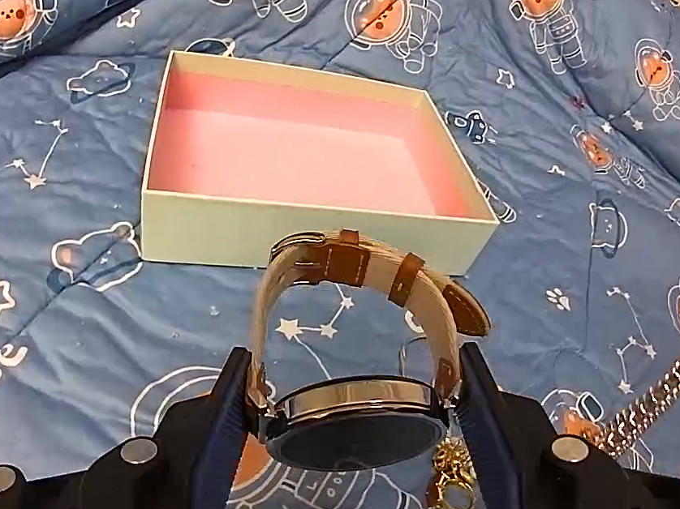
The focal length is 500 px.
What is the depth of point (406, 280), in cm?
13.3
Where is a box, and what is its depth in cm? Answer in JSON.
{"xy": [261, 151], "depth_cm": 34.2}
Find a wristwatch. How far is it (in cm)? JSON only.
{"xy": [347, 422], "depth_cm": 9.2}
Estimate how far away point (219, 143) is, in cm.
33.4
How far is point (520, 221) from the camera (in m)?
0.382
